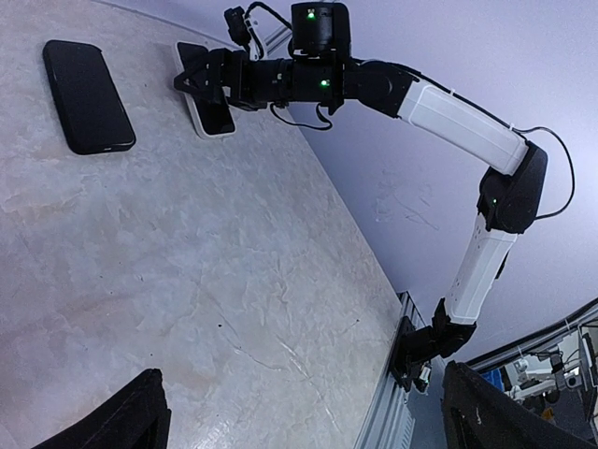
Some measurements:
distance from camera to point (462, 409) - 7.9 centimetres.
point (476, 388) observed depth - 7.3 centimetres.
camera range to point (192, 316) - 26.9 centimetres.
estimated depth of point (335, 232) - 61.2 centimetres.
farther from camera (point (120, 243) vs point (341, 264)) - Point (341, 264).
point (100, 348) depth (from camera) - 18.9 centimetres.
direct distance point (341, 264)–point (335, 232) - 7.1 centimetres.
